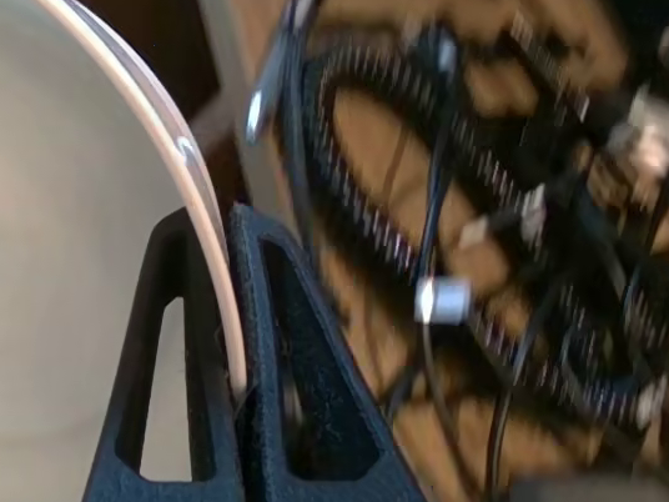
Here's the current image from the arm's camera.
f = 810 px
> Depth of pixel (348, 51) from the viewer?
I'd say 35.3 centimetres.
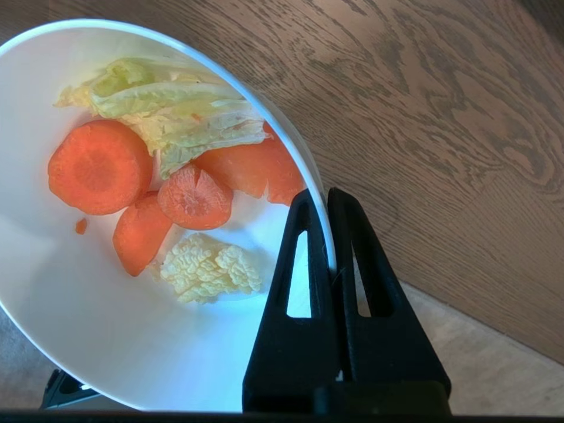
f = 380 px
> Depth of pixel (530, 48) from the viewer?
I'd say 48.3 centimetres.
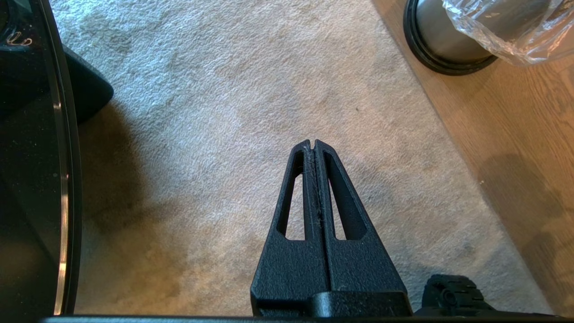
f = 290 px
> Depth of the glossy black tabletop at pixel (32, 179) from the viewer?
I'd say 18.8 centimetres.
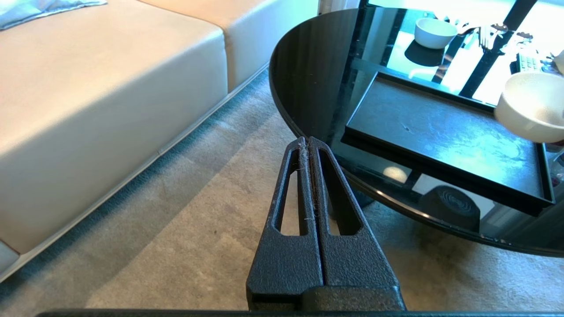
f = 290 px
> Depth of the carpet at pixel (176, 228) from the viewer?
I'd say 88.7 centimetres.
